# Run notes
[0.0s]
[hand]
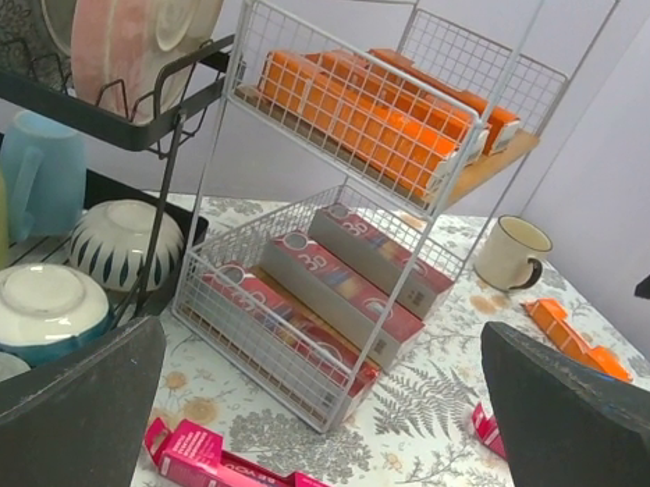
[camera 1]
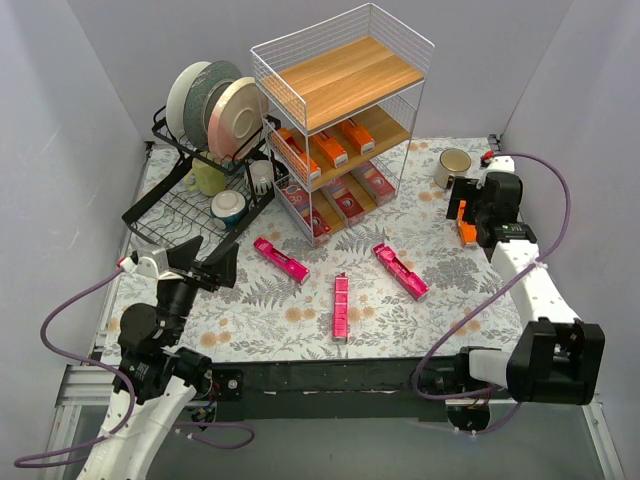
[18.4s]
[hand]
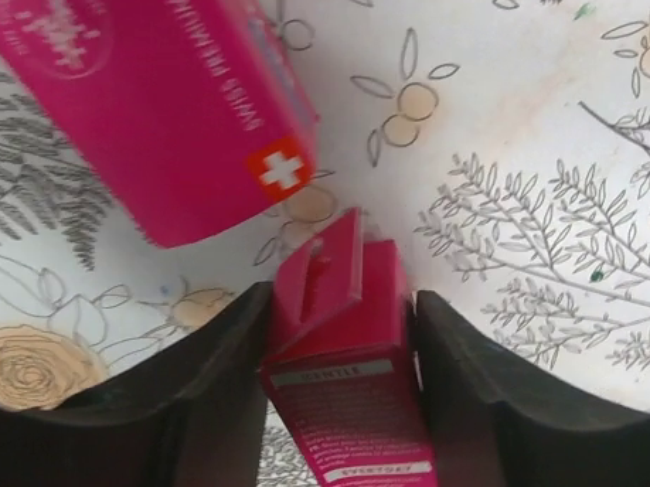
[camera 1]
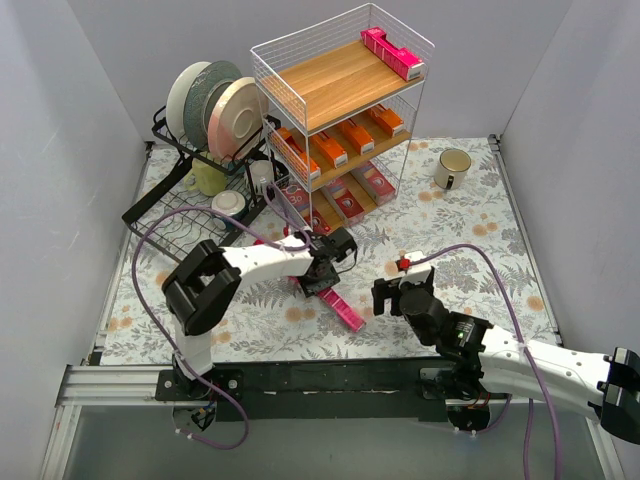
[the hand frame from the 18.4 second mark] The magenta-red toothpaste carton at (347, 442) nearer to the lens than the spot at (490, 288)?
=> yes
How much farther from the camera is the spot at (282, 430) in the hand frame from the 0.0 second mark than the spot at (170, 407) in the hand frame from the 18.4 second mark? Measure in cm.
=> 41.2 cm
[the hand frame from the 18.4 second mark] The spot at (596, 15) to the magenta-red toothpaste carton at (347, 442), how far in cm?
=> approx. 11.4 cm
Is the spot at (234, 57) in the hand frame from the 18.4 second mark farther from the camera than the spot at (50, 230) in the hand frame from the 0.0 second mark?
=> no
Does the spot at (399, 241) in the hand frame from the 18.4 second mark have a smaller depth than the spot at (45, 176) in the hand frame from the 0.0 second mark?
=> yes
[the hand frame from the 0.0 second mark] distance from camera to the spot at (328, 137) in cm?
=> approx. 40.8 cm
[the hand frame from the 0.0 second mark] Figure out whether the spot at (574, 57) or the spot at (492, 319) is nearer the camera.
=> the spot at (492, 319)
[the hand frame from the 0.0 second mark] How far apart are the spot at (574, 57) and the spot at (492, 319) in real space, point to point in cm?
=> approx. 47.2 cm
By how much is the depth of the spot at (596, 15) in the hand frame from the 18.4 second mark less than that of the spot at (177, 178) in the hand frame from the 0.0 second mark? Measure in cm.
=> 61.1 cm
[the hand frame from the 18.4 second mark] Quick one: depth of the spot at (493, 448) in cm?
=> approx. 7.0 cm
